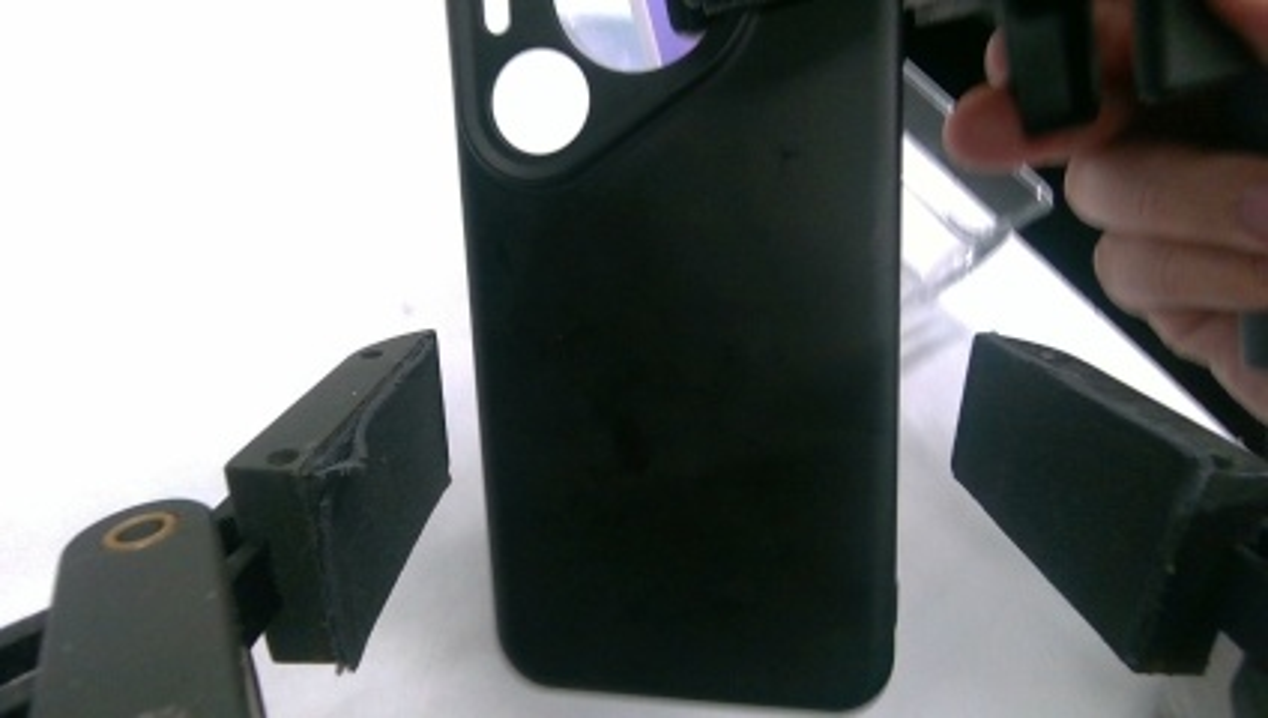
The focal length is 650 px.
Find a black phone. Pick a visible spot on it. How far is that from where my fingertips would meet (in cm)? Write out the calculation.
Where the fingertips would meet: pixel (692, 370), depth ≈ 11.2 cm
Black phone: pixel (683, 237), depth ≈ 10.9 cm
Ahead = object depth - fingertip depth = 10.9 - 11.2 = -0.3 cm
Right of the fingertips ≈ -0.2 cm
Down from the fingertips ≈ -2.2 cm
Distance = sqrt(ahead^2 + right^2 + down^2) = sqrt((-0.3)^2 + (-0.2)^2 + (-2.2)^2) = 2.2 cm
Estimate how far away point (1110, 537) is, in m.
0.07
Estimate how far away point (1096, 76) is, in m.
0.13
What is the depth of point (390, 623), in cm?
15.7
